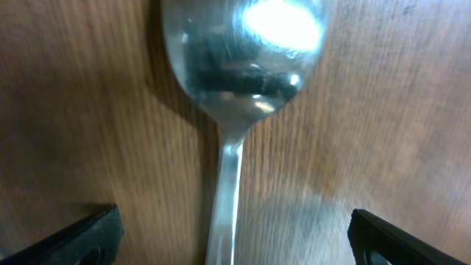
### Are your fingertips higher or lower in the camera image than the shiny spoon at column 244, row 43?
lower

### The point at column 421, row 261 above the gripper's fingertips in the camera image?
no

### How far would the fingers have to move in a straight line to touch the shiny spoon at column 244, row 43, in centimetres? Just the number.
7

